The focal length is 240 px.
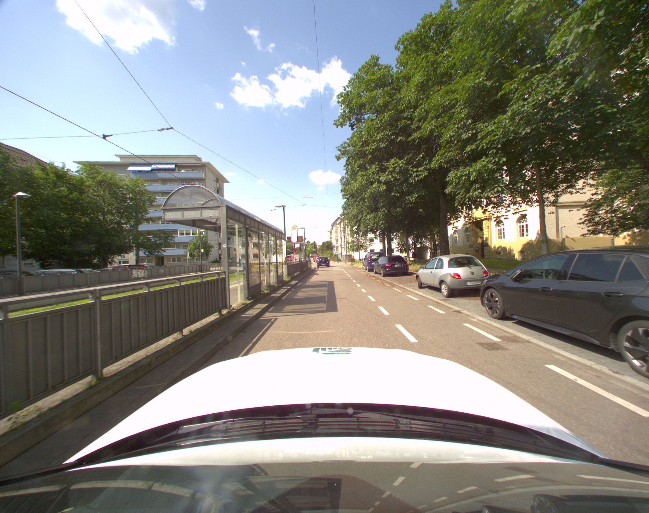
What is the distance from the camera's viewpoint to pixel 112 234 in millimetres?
26739

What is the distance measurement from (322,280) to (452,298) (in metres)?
8.70

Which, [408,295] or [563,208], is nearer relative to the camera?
[408,295]

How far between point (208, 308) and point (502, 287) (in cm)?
621

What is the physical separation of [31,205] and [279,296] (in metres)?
27.6

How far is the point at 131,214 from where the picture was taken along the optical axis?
27789 mm

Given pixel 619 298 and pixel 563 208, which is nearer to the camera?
pixel 619 298

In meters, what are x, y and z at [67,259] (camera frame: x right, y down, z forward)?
(-26.22, 0.40, 24.32)

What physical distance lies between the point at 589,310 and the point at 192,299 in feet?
20.5

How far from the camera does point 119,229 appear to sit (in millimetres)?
28969

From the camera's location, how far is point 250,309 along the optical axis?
6.67 meters

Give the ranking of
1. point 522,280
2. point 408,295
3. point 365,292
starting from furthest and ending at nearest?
1. point 365,292
2. point 408,295
3. point 522,280

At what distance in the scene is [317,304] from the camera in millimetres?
7679

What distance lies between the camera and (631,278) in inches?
121

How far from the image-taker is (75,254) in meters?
23.2

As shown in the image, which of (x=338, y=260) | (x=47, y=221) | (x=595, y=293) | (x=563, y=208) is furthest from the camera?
(x=338, y=260)

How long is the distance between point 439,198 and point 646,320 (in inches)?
591

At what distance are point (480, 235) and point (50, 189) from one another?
4788 cm

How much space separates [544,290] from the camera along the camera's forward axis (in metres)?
4.21

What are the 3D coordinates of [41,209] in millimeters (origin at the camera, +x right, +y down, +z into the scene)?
(-24805, -3891, 20980)

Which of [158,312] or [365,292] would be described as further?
[365,292]

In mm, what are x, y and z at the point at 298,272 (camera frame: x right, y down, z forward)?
(-2380, 1382, 19035)

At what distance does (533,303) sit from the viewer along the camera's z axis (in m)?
4.44
